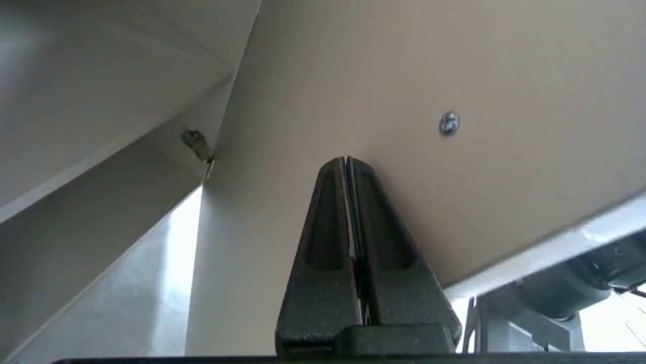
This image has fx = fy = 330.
As far as I can tell, the spot at pixel (88, 338) is 20.6 in from the camera.
The spot at pixel (126, 274) appears at a camera distance of 23.6 in.
The distance from the camera to the spot at pixel (121, 299) is 22.6 in.
